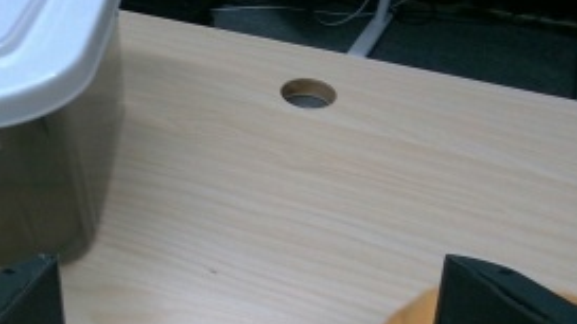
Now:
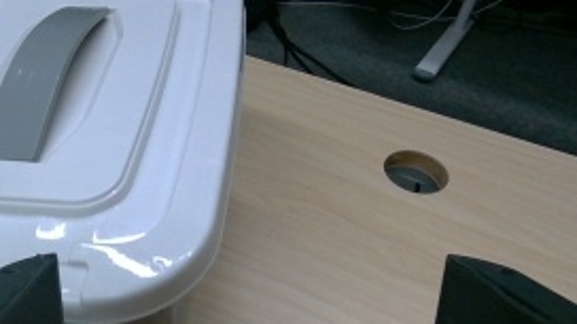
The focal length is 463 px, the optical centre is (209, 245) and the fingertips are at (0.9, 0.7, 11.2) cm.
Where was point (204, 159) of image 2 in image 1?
[79, 19]
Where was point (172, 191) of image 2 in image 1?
[52, 41]
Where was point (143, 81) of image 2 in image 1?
out of view
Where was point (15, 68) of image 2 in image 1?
out of view
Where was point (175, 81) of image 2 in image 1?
out of view
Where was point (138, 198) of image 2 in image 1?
[25, 51]
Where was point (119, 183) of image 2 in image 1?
[7, 37]
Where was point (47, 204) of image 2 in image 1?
out of view
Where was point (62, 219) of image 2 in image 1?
out of view
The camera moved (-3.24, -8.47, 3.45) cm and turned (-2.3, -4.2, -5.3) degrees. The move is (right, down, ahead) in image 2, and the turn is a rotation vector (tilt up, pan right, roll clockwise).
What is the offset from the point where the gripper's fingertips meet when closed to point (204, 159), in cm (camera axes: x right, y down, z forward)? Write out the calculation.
Match in image 1: (79, 19)
Lens distortion: small
Corrected for the turn = (79, 19) rotated by (2.3, 4.2, 5.3) degrees = (135, -10)
Shift in y = -10 - 159 = -169 px
Pixels from centre = -10 - 245 = -255 px
Depth = (focal length * move down - pixels from centre * move ahead) / shift = (463 * (-8.47) - (-255) * 3.45) / (-169) = (-3921.61 - (-879.75)) / (-169) = -3041.86 / (-169) = 18.0 cm
Right of the camera = (x - centre x) * depth / focal length = (204 - 209) * 18.0 / 463 = -0.2 cm
Down from the camera = (y - centre y) * depth / focal length = (159 - 245) * 18.0 / 463 = -3.3 cm
Offset = (right, down, depth) - fingertips = (-0.2, -3.3, 18.0) - (0.9, 0.7, 11.2) = (-1.1, -4.0, 6.8) cm
Would closing now pinch that exact spot? no
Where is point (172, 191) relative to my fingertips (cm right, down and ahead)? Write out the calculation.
Match in image 1: (52, 41)
Lens distortion: small
Corrected for the turn = (52, 41) rotated by (2.3, 4.2, 5.3) degrees = (106, 11)
Shift in y = 11 - 191 = -180 px
Pixels from centre = 11 - 245 = -234 px
Depth = (focal length * move down - pixels from centre * move ahead) / shift = (463 * (-8.47) - (-234) * 3.45) / (-180) = (-3921.61 - (-807.3)) / (-180) = -3114.31 / (-180) = 17.3 cm
Right of the camera = (x - centre x) * depth / focal length = (172 - 209) * 17.3 / 463 = -1.4 cm
Down from the camera = (y - centre y) * depth / focal length = (191 - 245) * 17.3 / 463 = -2.0 cm
Offset = (right, down, depth) - fingertips = (-1.4, -2.0, 17.3) - (0.9, 0.7, 11.2) = (-2.3, -2.7, 6.1) cm
Would closing now pinch that exact spot? no
